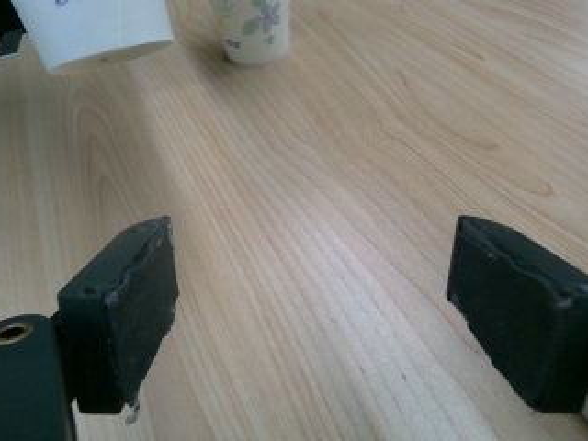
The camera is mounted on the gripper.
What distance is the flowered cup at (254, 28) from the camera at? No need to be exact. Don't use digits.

twenty-nine centimetres

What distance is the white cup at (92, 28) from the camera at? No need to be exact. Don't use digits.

fourteen centimetres

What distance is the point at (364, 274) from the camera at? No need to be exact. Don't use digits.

twenty centimetres

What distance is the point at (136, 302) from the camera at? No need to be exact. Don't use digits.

seven centimetres

